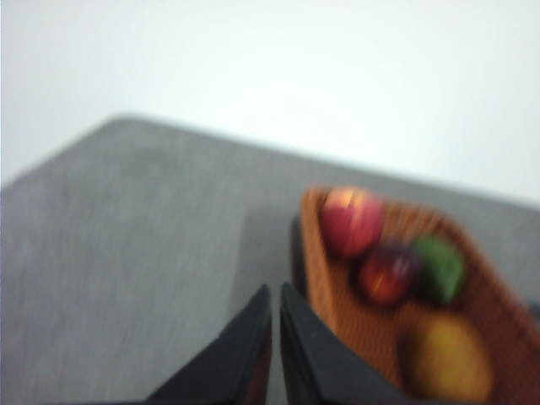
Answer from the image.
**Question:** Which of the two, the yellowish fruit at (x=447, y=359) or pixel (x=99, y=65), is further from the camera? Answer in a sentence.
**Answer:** Measured from the camera, the farther of the yellowish fruit at (x=447, y=359) and pixel (x=99, y=65) is pixel (x=99, y=65).

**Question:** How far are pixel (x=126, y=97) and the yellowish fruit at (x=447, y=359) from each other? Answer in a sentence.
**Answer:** A string stretched from pixel (x=126, y=97) to the yellowish fruit at (x=447, y=359) would measure 66.1 centimetres.

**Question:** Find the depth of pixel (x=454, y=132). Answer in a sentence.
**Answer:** Seen from the camera, pixel (x=454, y=132) lies at a depth of 74.2 centimetres.

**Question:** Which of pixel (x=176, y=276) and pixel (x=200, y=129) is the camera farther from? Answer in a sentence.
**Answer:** Between pixel (x=200, y=129) and pixel (x=176, y=276), the one that lies farther from the camera is pixel (x=200, y=129).

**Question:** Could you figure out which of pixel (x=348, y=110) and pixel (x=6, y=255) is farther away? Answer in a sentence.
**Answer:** Looking at pixel (x=348, y=110) and pixel (x=6, y=255), the one further back is pixel (x=348, y=110).

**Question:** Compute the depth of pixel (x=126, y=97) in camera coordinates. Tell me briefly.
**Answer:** The z-distance from the camera to pixel (x=126, y=97) is 70.7 centimetres.

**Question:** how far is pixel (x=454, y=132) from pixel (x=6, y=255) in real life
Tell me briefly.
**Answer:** The distance of pixel (x=6, y=255) from pixel (x=454, y=132) is about 73.0 centimetres.

